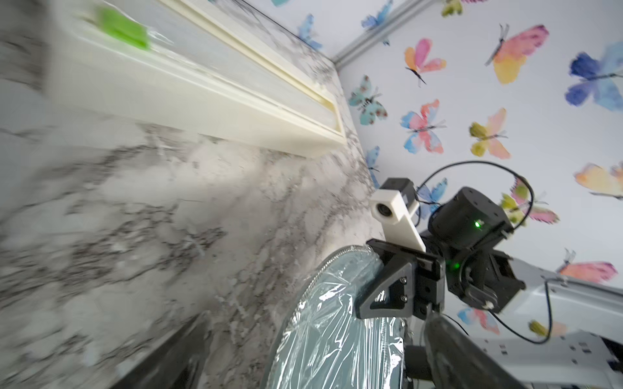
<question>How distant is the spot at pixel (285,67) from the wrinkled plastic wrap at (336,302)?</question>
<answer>26.5 centimeters</answer>
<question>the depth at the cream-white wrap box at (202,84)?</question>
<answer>Around 17.2 centimeters.</answer>
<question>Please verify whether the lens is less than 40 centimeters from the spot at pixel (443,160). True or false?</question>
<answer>false</answer>
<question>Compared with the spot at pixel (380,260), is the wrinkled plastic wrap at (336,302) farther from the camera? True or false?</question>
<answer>false</answer>
